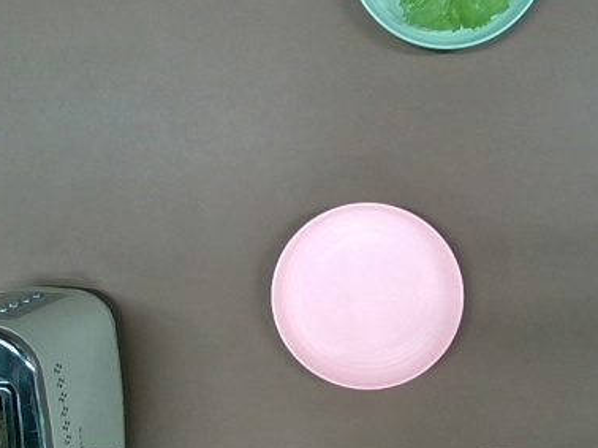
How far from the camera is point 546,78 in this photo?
0.614 m

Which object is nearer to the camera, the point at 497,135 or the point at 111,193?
the point at 497,135

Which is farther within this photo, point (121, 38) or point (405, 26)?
point (121, 38)

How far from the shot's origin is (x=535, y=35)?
2.008ft

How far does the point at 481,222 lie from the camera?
0.632m

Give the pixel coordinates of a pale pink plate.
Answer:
(367, 296)

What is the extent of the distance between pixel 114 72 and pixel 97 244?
7.12 inches

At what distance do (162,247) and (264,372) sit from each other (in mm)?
174

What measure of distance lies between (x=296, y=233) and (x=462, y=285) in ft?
0.590

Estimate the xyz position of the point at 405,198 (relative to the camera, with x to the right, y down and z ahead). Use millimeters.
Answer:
(112, -26, 638)

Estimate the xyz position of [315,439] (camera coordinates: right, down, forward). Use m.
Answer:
(0.019, 0.239, 0.667)

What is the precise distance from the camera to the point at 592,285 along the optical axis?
2.053 feet

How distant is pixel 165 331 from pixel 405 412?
27.7 cm

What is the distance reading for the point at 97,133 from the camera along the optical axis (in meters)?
0.660

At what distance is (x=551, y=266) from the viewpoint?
0.629 meters

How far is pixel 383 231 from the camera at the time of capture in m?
0.639

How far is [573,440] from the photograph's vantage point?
2.099 ft

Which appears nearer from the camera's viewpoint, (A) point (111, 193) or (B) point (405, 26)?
(B) point (405, 26)
